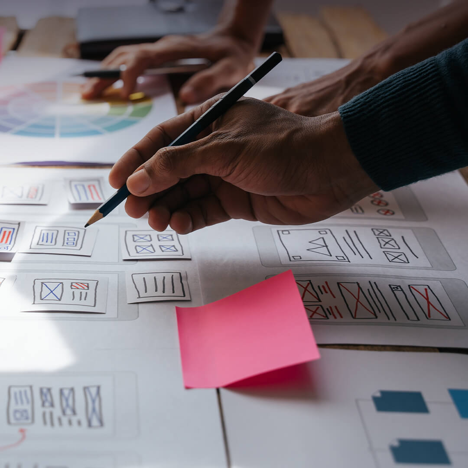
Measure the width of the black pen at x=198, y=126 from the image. 7 millimeters
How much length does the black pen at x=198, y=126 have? 165 millimeters
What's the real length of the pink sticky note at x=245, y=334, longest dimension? 74 millimeters
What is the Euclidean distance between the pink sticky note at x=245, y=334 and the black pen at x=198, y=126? 139 millimeters
